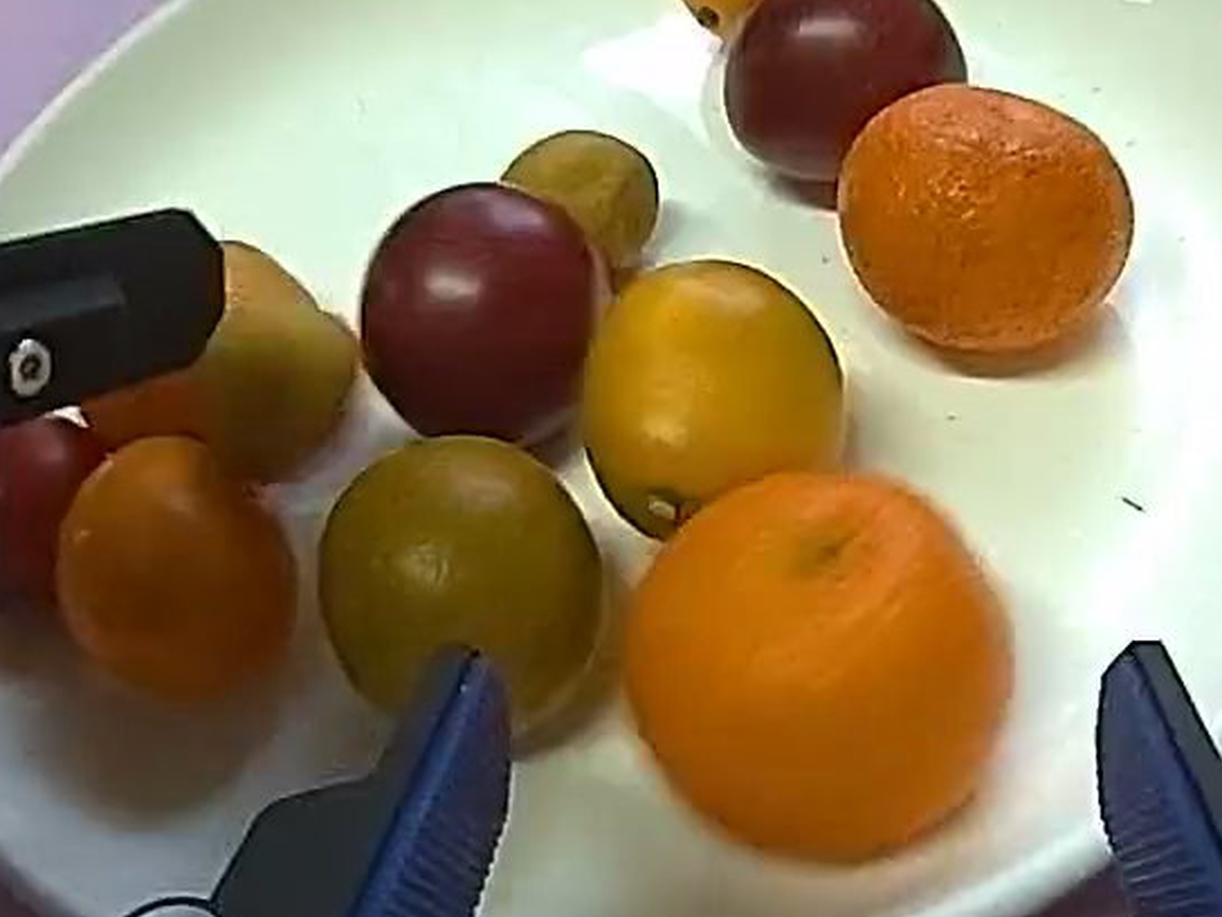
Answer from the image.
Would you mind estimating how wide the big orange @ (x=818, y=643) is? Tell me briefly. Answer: Looks like 4 cm.
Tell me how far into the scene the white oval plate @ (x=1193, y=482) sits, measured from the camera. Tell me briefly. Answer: 19 cm from the camera.
